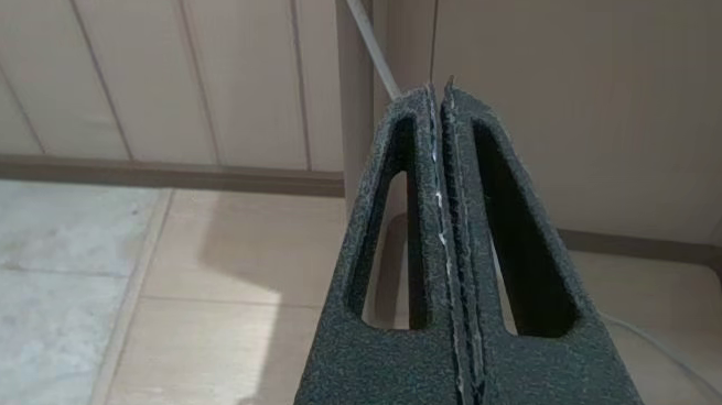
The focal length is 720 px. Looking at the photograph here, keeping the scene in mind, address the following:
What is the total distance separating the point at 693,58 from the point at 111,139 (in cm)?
71.2

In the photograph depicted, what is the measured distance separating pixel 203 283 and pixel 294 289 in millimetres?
116

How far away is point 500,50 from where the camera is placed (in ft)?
2.286

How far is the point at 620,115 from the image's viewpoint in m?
0.754

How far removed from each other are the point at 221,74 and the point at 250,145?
122mm

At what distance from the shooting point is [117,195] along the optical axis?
0.991 metres

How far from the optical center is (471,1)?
0.652 meters

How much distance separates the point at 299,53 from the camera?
789 mm

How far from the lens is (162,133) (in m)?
0.933

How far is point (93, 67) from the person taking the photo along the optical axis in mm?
852

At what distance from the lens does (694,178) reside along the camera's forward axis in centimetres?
80.5

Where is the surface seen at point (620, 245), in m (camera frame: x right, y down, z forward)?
(0.332, 0.054, 0.920)

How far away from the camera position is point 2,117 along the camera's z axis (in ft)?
3.134

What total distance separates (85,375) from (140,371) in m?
0.064

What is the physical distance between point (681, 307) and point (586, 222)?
0.148 meters

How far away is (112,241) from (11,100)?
0.740 ft

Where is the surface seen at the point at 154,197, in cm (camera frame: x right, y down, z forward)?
(-28.0, -0.9, 98.5)

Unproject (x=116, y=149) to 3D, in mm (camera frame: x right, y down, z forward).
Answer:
(-330, -74, 971)
